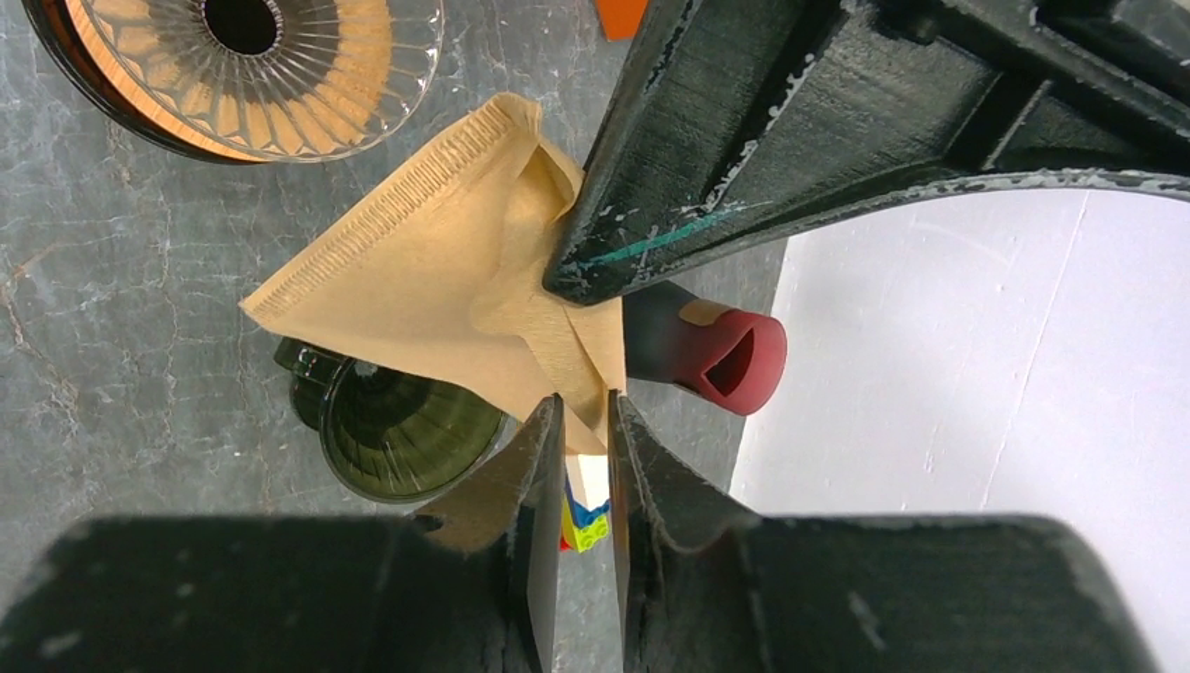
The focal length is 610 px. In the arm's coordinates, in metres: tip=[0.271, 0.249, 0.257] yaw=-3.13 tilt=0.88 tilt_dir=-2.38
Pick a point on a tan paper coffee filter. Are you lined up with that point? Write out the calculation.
Tan paper coffee filter: at (410, 293)
Where the gripper would land if lowered straight down: (585, 406)
Error right in the image ~ -0.030 m
Error up in the image ~ 0.028 m
Image right, in the arm's axes = (cos(yaw), sin(yaw)) = (cos(-3.13), sin(-3.13)) = (-1.000, -0.012)
Image up, in the arm's axes = (-sin(yaw), cos(yaw)) = (0.012, -1.000)
Move = error right * image right + error up * image up = -0.030 * (-1.000, -0.012) + 0.028 * (0.012, -1.000) = (0.030, -0.028) m
Target = tip + move = (0.271, 0.249) + (0.030, -0.028) = (0.301, 0.221) m
Length of the move = sqrt(0.030**2 + (-0.028)**2) = 0.041 m
Lined up (within 0.02 m)? 0.041 >= 0.02, so no
